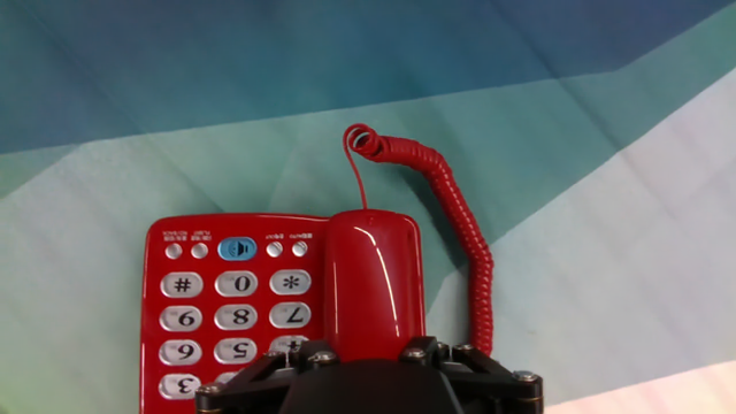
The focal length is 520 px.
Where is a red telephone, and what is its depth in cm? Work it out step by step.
Pixel: (265, 282)
Opposite edges: (143, 293), (477, 228)
Span in the image = sqrt((477 - 143)^2 + (293 - 228)^2) = 340 px
Real span: about 19.7 cm
Depth = focal length * real span / span in the image = 520 * 19.7 / 340 = 30.1 cm
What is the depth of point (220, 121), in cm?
31.5
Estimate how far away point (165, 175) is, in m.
0.316
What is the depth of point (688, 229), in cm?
34.0
